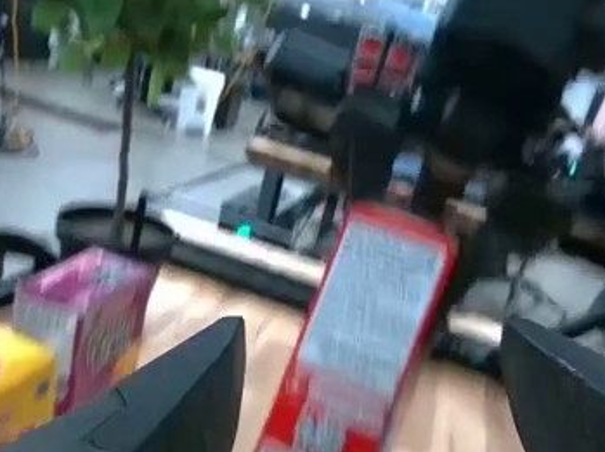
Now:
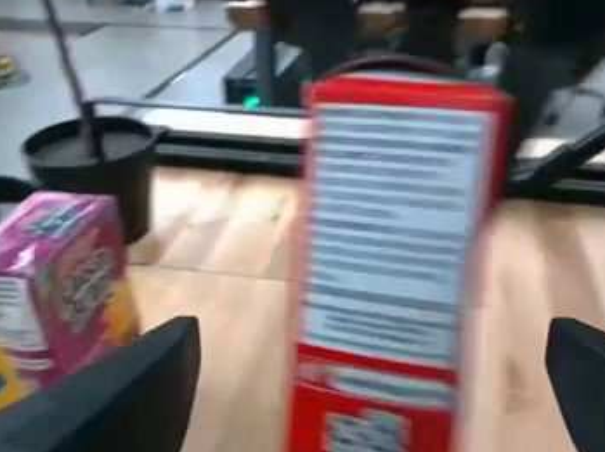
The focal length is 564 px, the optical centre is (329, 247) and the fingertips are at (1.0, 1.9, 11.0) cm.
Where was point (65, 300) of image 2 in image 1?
[94, 342]
